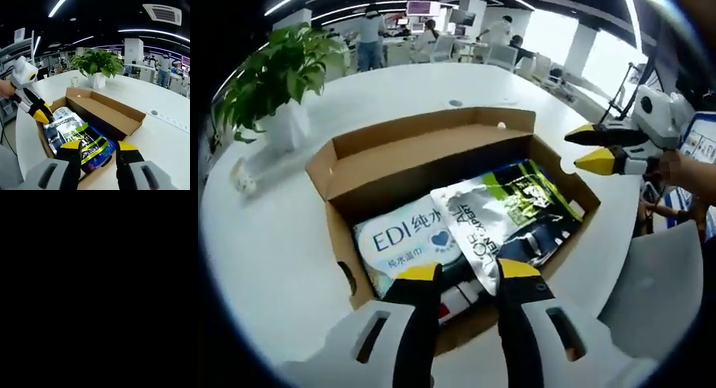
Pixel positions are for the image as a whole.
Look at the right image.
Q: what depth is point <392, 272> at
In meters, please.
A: That's 0.125 meters.
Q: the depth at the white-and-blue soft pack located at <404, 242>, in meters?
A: The white-and-blue soft pack located at <404, 242> sits about 0.143 meters away.
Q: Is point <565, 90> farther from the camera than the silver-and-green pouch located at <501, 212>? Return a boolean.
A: true
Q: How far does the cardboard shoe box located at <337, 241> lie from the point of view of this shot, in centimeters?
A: That's 10.6 centimeters.
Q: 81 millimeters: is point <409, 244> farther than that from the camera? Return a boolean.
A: true
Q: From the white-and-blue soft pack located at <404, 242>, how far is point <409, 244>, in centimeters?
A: It comes to 0.5 centimeters.
